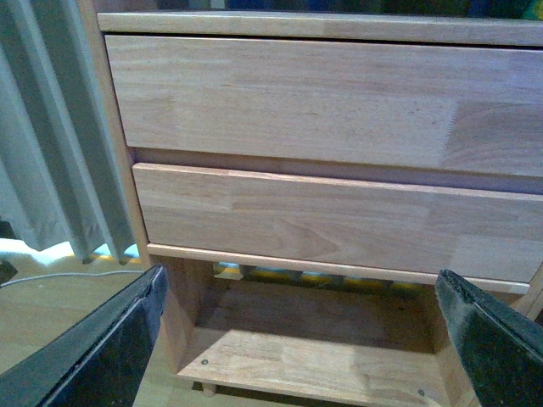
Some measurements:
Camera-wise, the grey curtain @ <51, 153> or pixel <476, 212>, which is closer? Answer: Pixel <476, 212>
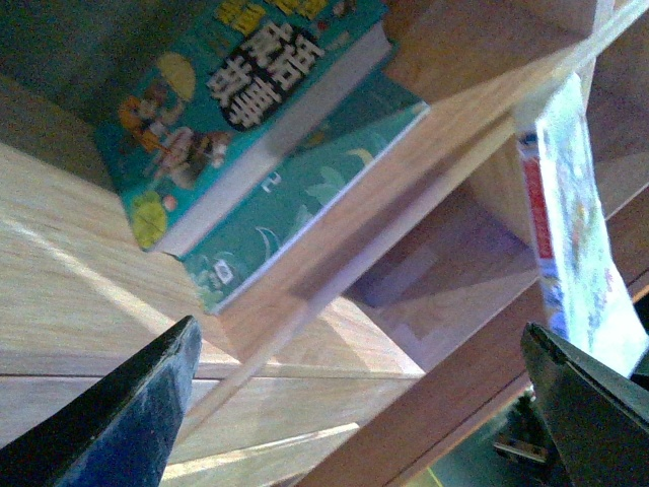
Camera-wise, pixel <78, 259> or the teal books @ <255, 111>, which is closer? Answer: Pixel <78, 259>
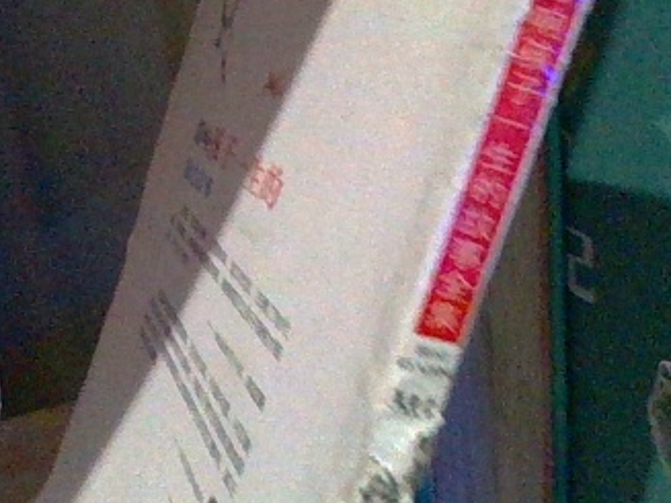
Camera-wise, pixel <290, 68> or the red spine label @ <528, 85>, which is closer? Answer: The red spine label @ <528, 85>
